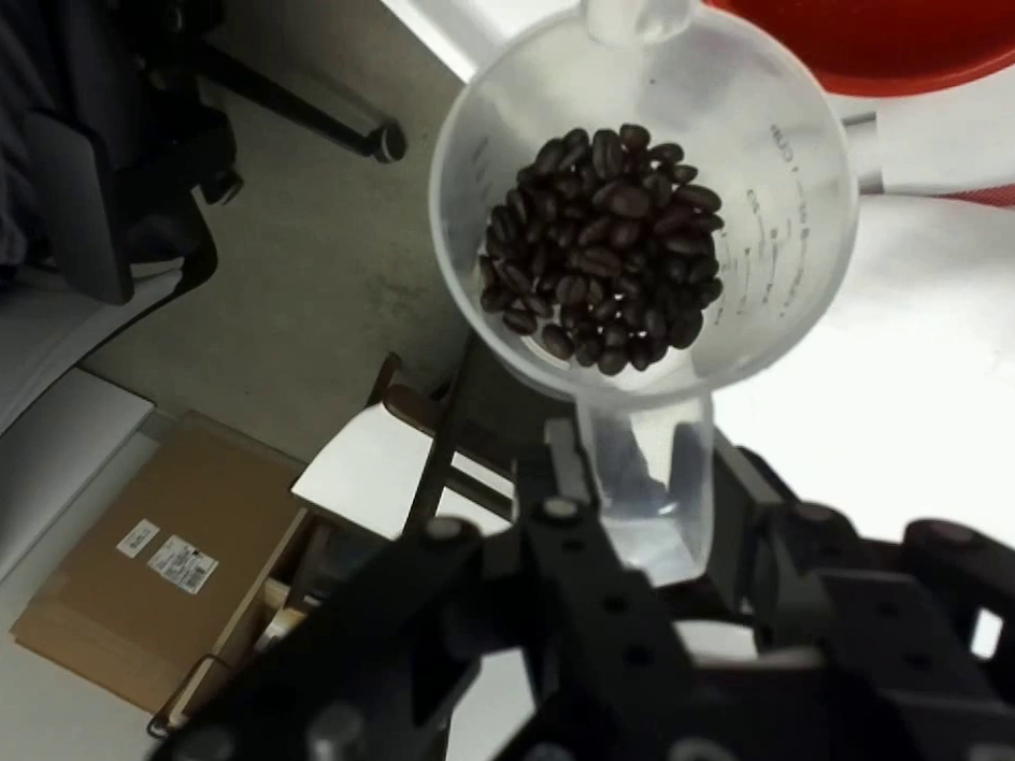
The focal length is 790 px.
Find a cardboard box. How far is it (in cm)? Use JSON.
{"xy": [143, 603], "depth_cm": 227.5}
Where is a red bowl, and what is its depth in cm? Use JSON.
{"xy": [884, 46], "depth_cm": 33.9}
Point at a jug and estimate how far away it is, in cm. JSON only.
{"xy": [663, 66], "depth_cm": 16.7}
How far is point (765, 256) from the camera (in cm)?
18.0
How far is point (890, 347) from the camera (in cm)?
39.2
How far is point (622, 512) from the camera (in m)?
0.16
